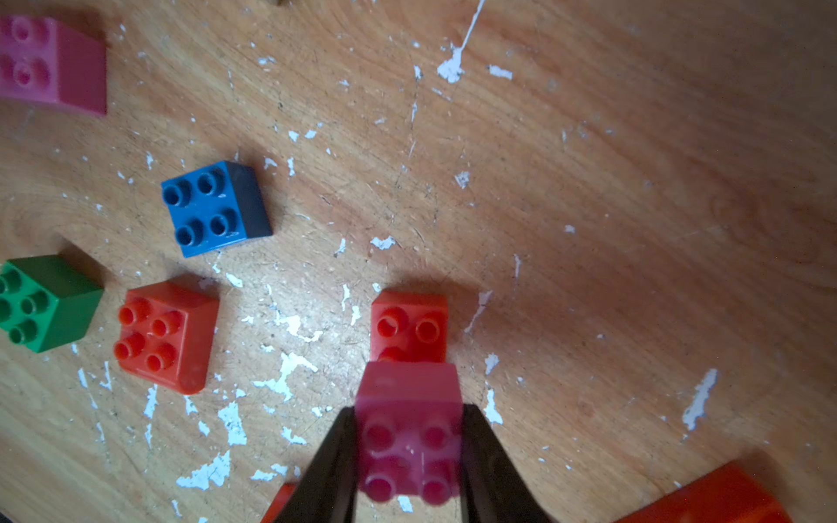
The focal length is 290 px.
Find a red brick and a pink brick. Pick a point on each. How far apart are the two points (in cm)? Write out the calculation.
Red brick: pixel (410, 324), depth ≈ 11.7 cm
Pink brick: pixel (410, 446), depth ≈ 7.8 cm
Offset across the image ≈ 2.2 cm
Depth offset = 11.7 - 7.8 = 3.9 cm
Total distance = sqrt(offset across the image^2 + depth offset^2) = sqrt(2.2^2 + 3.9^2) = 4.5 cm
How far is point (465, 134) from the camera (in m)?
0.128
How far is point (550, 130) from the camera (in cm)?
12.4
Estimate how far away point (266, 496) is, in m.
0.159
